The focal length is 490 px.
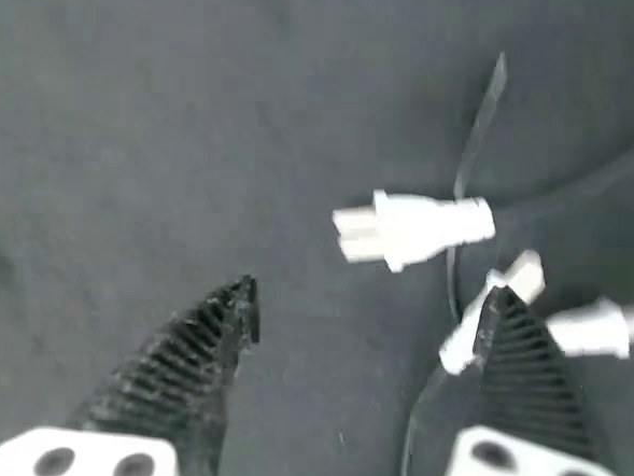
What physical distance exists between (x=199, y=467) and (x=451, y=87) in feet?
0.444

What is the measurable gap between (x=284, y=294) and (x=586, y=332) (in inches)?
4.59

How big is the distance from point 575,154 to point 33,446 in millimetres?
176

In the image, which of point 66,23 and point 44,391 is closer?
point 66,23

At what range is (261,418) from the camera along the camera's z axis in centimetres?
22.1

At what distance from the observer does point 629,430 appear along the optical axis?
225 millimetres

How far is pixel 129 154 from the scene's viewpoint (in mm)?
171

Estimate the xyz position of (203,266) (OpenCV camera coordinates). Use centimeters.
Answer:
(-4.4, 1.1, 19.0)

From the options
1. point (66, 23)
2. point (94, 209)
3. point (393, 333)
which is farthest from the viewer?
point (393, 333)

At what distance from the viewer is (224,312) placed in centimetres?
11.0

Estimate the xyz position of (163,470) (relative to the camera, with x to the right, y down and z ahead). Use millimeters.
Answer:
(-22, 33, 71)

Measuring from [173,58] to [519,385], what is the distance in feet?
0.451

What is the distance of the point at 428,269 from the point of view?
0.625 ft

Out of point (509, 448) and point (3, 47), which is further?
point (3, 47)

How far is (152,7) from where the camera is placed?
0.152 meters

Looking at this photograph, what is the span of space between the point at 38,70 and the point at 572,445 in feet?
0.588

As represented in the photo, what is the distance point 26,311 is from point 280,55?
0.476 ft

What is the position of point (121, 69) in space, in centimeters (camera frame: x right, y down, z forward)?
(-6.5, -5.6, 16.0)

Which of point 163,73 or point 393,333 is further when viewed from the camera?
point 393,333

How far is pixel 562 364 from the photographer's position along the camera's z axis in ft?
0.313

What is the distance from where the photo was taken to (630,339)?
0.205m

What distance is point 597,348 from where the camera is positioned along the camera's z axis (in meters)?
0.194

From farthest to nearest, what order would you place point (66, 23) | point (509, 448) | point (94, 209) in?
point (94, 209), point (66, 23), point (509, 448)
